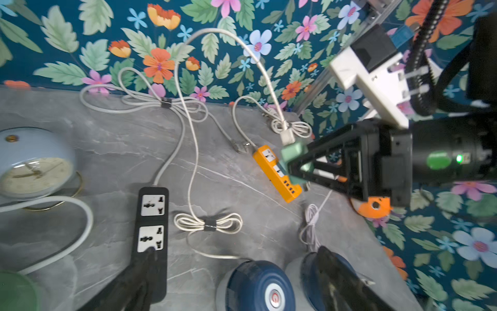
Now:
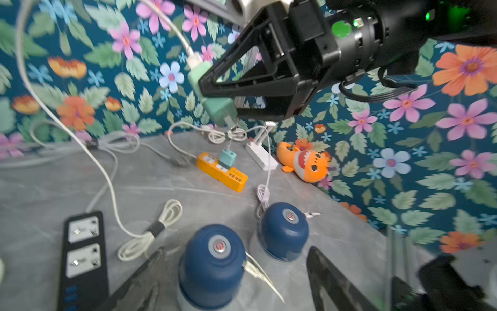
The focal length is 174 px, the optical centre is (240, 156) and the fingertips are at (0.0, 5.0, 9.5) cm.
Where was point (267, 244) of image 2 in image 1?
[309, 292]
